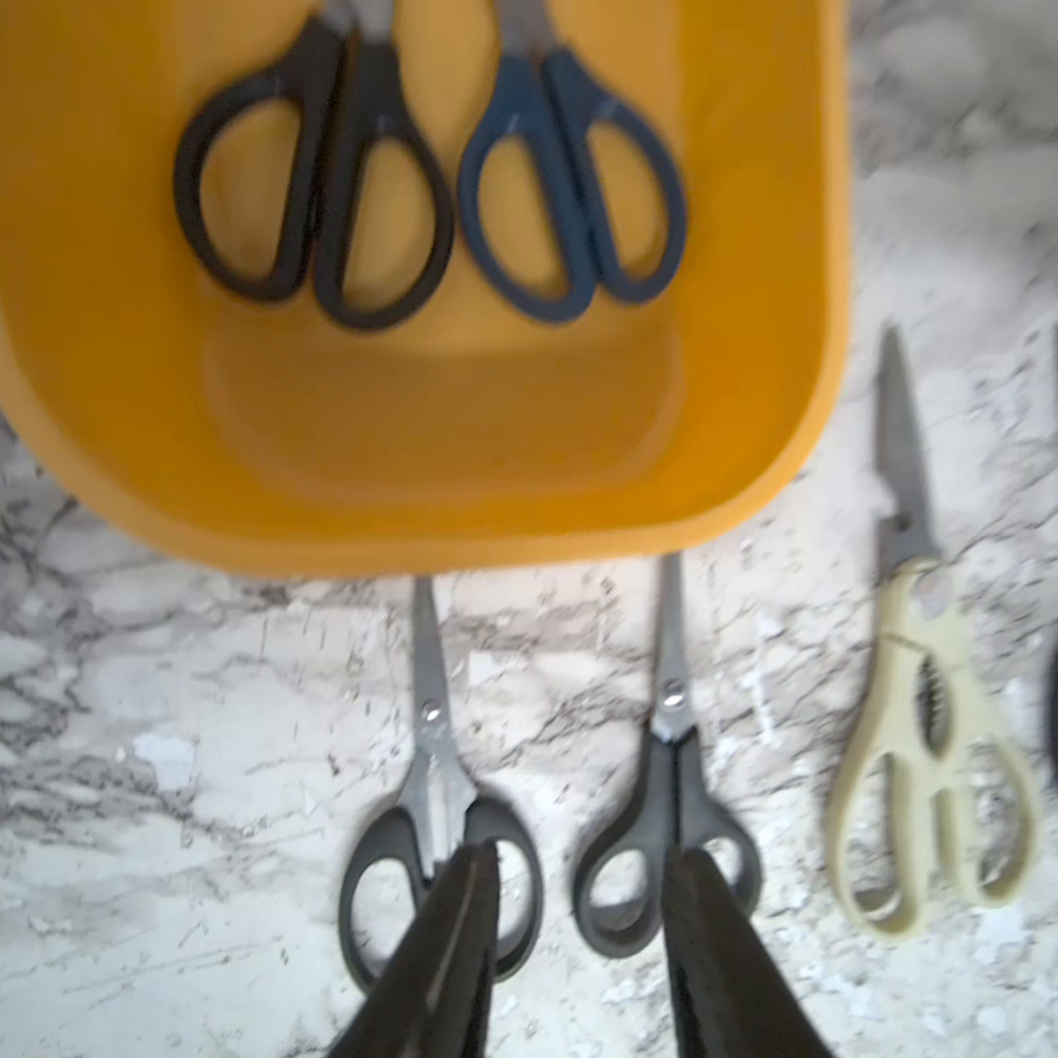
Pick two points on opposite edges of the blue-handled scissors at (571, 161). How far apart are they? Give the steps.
Actual span ~ 6.3 cm
Endpoints: (461, 161), (672, 161)
Span in pixels = 672 - 461 = 211 px
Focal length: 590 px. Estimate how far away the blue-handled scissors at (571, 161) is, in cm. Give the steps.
Depth = focal length * actual span / span in pixels = 590 * 6.3 / 211 = 17.6 cm
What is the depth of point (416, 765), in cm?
17.6
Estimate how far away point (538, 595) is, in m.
0.183
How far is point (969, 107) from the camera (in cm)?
21.3
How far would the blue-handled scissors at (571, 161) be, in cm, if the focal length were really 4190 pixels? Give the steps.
Depth = focal length * actual span / span in pixels = 4190 * 6.3 / 211 = 125.1 cm
